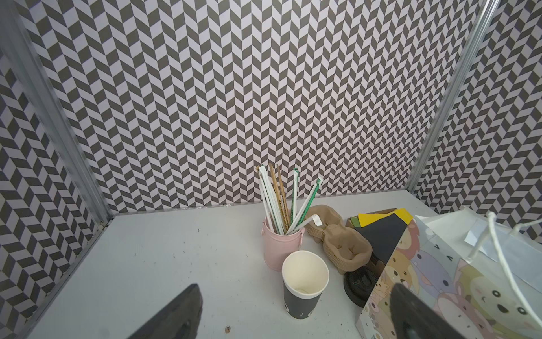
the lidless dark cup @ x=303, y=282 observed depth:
40.1 centimetres.
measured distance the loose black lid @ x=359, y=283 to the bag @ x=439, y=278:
24.7 centimetres.
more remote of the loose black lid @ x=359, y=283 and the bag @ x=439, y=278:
The loose black lid.
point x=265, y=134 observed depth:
62.0 centimetres.
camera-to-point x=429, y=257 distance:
23.2 centimetres.
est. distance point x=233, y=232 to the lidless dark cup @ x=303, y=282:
26.3 centimetres.
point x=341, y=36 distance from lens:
55.2 centimetres.
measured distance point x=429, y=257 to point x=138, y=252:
61.7 centimetres.
